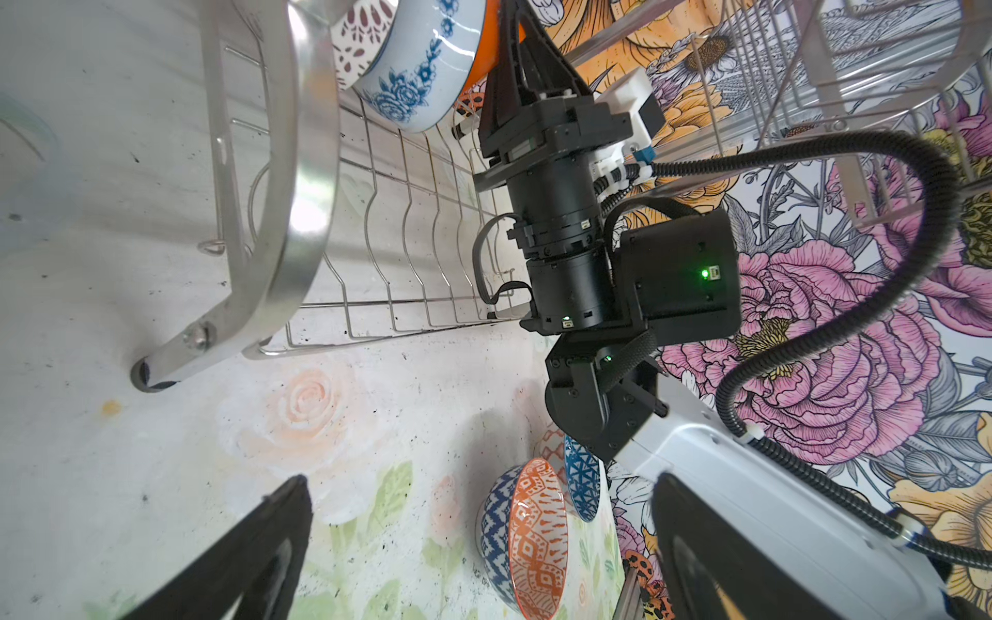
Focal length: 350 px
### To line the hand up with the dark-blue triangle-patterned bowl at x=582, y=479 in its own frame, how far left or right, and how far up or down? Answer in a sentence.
The gripper should go 13.5 centimetres to the right and 31.6 centimetres down.

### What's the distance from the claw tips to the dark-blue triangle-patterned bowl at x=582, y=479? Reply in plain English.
Straight-line range from the fingertips to the dark-blue triangle-patterned bowl at x=582, y=479: 42.3 centimetres.

